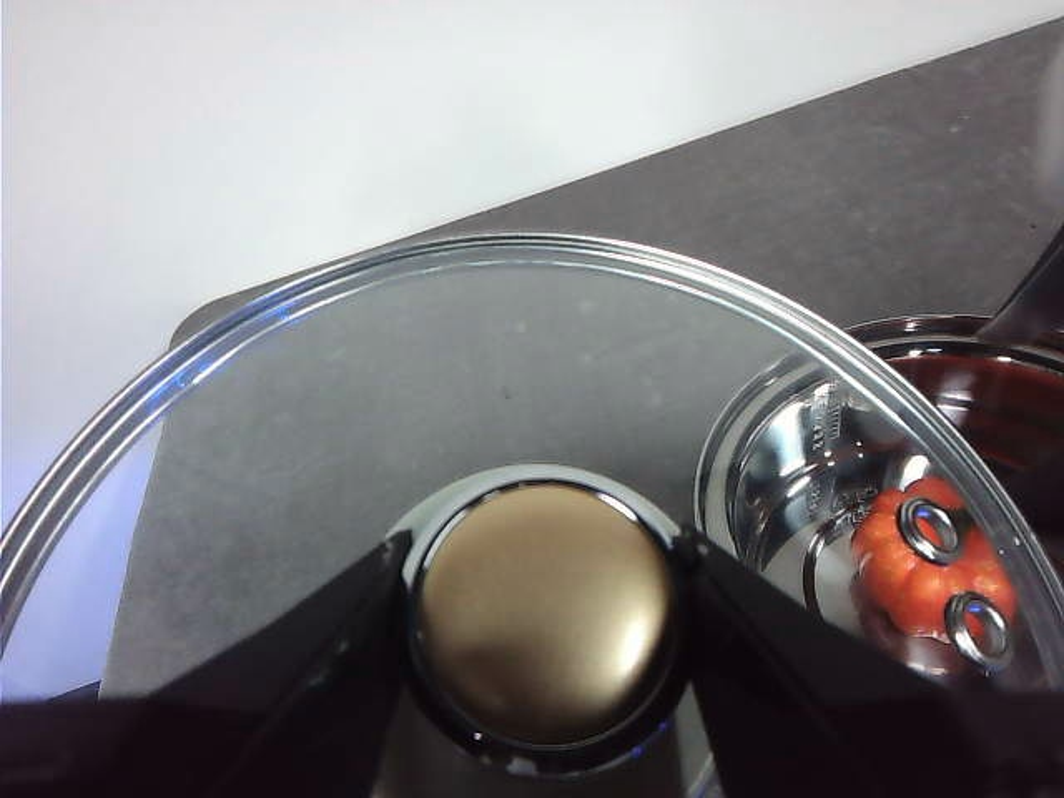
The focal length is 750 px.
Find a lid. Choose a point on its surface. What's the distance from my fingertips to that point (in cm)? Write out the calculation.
Where the fingertips would meet: at (544, 552), depth ~ 13.3 cm
Lid: at (260, 458), depth ~ 66.3 cm
Forward = object depth - fingertip depth = 66.3 - 13.3 = 53.0 cm
Right of the fingertips ~ -24.9 cm
Down from the fingertips ~ 2.4 cm
Total distance = sqrt(forward**2 + right**2 + down**2) = sqrt(53.0**2 + (-24.9)**2 + 2.4**2) = 58.6 cm
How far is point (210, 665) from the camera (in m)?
0.086
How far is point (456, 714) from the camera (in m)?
0.098
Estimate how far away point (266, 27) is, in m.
0.656
